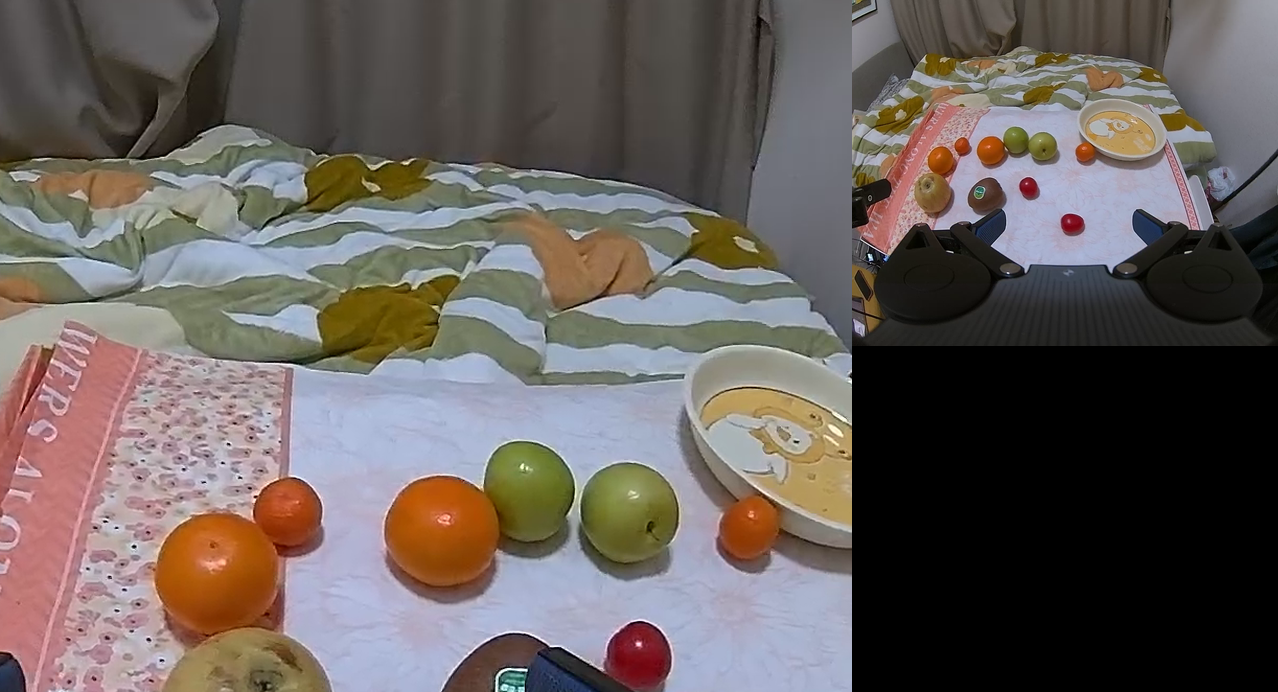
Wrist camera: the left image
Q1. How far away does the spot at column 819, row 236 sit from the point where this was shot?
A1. 133 centimetres.

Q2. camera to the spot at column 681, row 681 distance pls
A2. 35 centimetres.

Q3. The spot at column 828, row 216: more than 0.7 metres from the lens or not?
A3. Yes.

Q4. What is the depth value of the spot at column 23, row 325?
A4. 82 centimetres.

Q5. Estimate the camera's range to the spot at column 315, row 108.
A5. 154 centimetres.

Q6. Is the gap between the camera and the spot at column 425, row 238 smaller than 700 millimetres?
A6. No.

